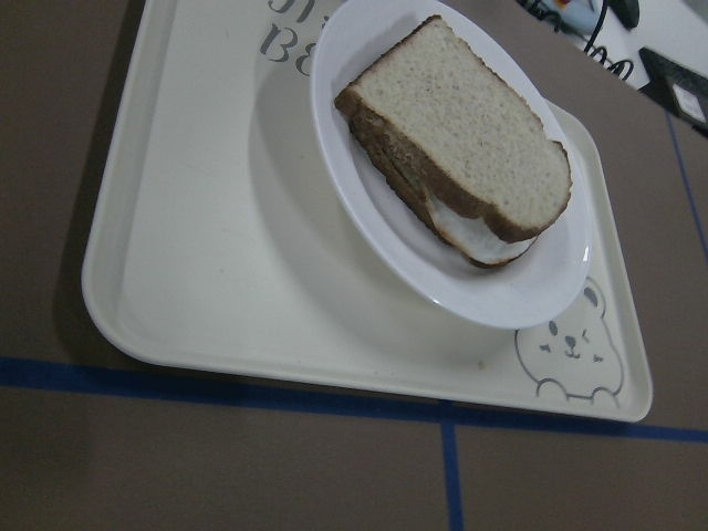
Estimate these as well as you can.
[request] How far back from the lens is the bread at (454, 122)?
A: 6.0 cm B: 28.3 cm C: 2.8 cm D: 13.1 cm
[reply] B
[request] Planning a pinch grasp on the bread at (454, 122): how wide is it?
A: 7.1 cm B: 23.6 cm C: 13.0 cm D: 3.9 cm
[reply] C
